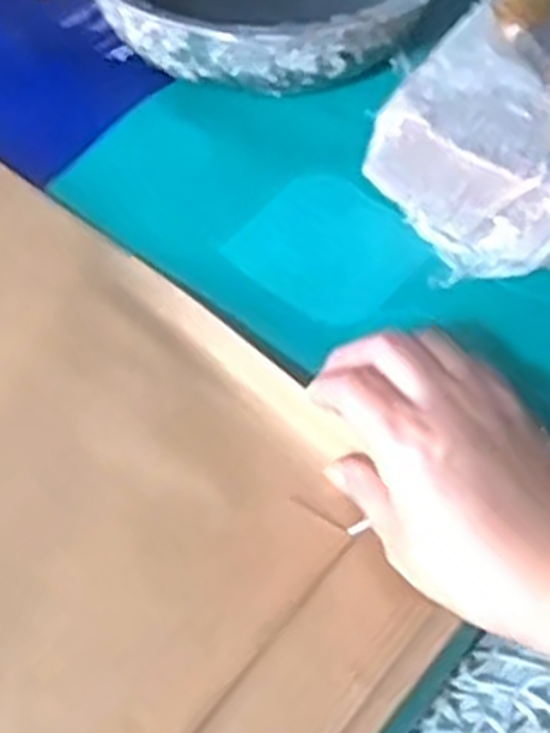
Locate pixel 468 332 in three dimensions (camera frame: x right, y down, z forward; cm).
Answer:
(9.0, -1.6, 52.1)

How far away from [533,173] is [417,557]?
183mm

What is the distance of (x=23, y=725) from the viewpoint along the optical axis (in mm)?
419

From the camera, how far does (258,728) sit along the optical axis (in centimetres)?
42.4

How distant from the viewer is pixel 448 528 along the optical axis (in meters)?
0.404

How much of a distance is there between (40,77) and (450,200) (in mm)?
234

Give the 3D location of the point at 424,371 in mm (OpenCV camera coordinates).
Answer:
(57, 2, 428)

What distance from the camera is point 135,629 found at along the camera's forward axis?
1.442ft

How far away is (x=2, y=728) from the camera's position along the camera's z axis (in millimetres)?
418

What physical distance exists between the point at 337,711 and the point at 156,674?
0.071m

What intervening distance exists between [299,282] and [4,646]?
214 mm

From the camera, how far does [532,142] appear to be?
0.499 metres

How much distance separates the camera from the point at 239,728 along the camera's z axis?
424 millimetres

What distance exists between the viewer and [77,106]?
1.907 feet

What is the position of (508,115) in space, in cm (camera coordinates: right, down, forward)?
(10.6, -11.5, 51.0)

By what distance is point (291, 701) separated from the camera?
428 mm
